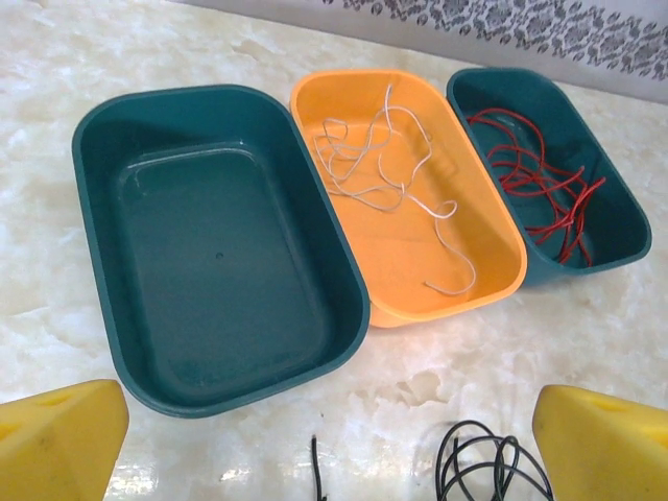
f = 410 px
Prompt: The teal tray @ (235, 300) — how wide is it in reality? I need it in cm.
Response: 16 centimetres

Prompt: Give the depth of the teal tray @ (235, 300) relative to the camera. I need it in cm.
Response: 33 centimetres

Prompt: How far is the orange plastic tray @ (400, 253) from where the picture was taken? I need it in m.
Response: 0.39 metres

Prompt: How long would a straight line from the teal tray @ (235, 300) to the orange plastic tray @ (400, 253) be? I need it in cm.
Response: 16 centimetres

